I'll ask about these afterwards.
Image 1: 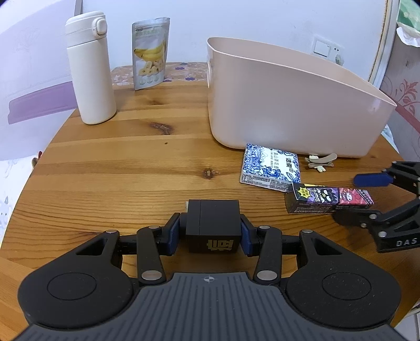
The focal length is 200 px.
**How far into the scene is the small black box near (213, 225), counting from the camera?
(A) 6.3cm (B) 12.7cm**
B

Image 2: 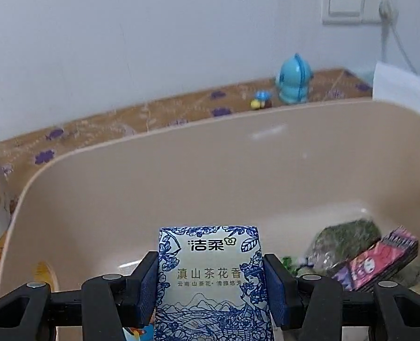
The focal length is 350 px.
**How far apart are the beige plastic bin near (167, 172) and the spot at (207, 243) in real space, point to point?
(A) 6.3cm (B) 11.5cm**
B

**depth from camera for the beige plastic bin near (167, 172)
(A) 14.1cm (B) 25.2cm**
B

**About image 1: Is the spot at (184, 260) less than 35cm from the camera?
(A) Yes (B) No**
A

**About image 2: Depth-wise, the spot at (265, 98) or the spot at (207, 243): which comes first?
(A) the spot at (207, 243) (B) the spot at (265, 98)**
A

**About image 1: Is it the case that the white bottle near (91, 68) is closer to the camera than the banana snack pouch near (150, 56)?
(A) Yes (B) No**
A

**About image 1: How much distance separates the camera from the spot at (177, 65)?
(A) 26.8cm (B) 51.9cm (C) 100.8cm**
B

